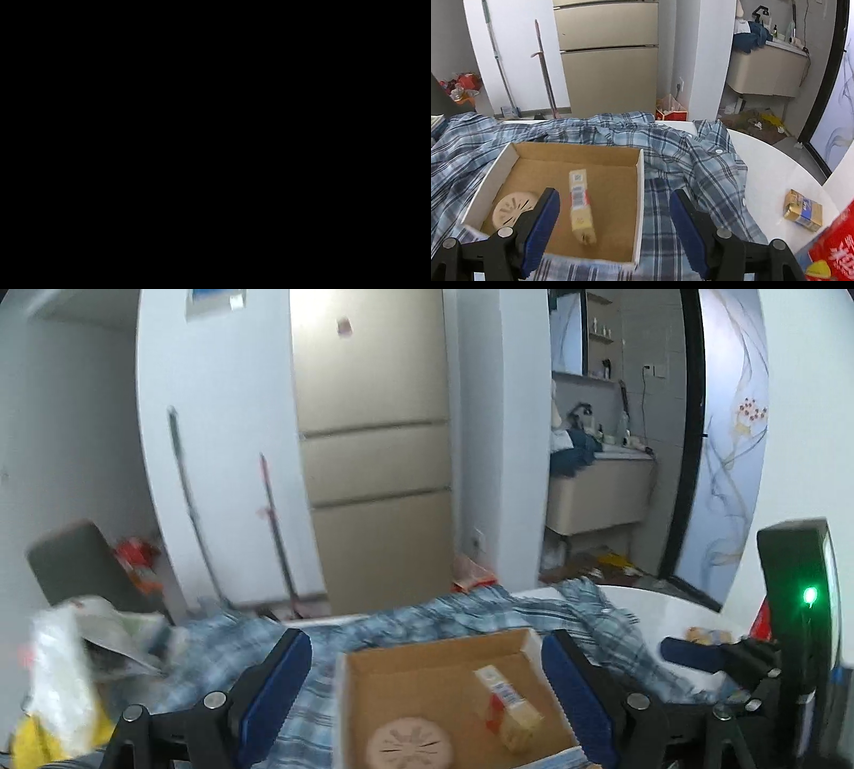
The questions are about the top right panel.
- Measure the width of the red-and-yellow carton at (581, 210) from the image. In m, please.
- 0.023 metres
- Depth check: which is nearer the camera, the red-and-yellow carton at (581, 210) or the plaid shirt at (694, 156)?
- the red-and-yellow carton
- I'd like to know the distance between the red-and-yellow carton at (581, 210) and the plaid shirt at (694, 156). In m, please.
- 0.186 metres
